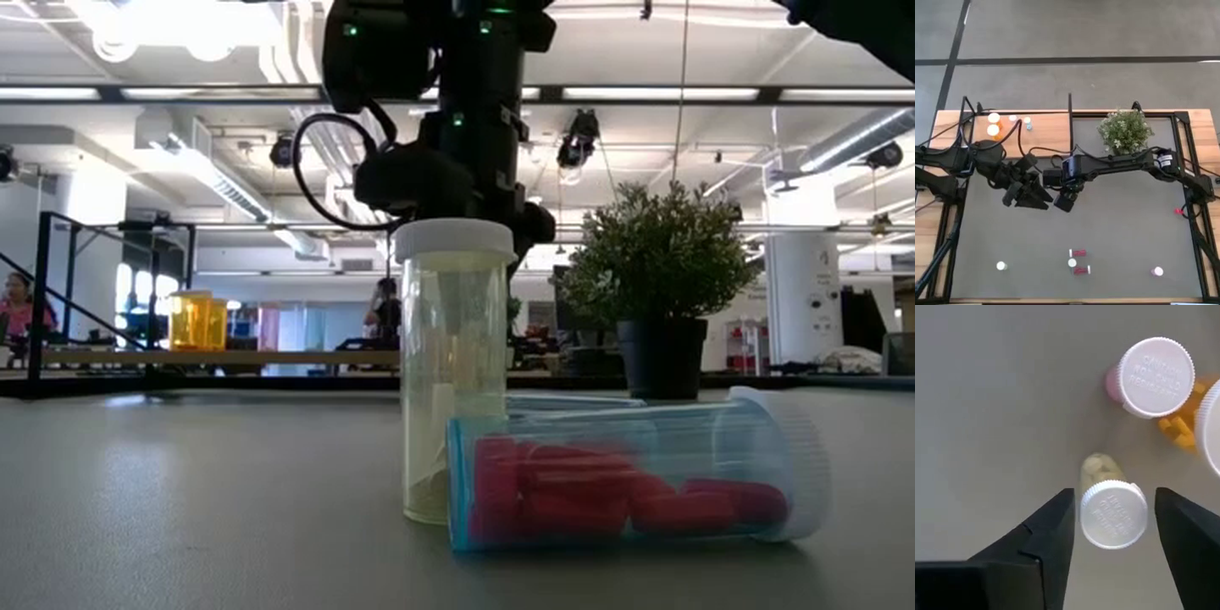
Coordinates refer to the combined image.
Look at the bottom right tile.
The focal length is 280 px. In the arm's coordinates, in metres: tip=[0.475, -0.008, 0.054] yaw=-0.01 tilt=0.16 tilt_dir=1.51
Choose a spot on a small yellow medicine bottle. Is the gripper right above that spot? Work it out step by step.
Small yellow medicine bottle: pixel (1112, 511)
Where the gripper would land: (1123, 505)
Offset right in the picture ≈ -0.005 m
Offset up in the picture ≈ 0.001 m
Picture right, in the arm's axes = (cos(yaw), sin(yaw)) = (cos(-0.01), sin(-0.01)) = (1.000, -0.010)
Picture up, in the arm's axes = (-sin(yaw), cos(yaw)) = (0.010, 1.000)
Move = offset right × picture right + offset up × picture up = -0.005 × (1.000, -0.010) + 0.001 × (0.010, 1.000) = (-0.005, 0.001) m
New position = tip + move = (0.475, -0.008) + (-0.005, 0.001) = (0.470, -0.007) m
Distance to move = √((-0.005)² + 0.001²) = 0.005 m
Lined up (within 0.02 m)? 0.005 < 0.02, so yes
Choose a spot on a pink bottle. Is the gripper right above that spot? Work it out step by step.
Pink bottle: pixel (1154, 366)
Where the gripper would land: (1123, 505)
Offset right in the picture ≈ 0.007 m
Offset up in the picture ≈ 0.051 m
Picture right, in the arm's axes = (cos(yaw), sin(yaw)) = (cos(-0.01), sin(-0.01)) = (1.000, -0.010)
Picture up, in the arm's axes = (-sin(yaw), cos(yaw)) = (0.010, 1.000)
Move = offset right × picture right + offset up × picture up = 0.007 × (1.000, -0.010) + 0.051 × (0.010, 1.000) = (0.008, 0.051) m
New position = tip + move = (0.475, -0.008) + (0.008, 0.051) = (0.483, 0.043) m
Distance to move = √(0.008² + 0.051²) = 0.052 m
Lined up (within 0.02 m)? 0.052 ≥ 0.02, so no
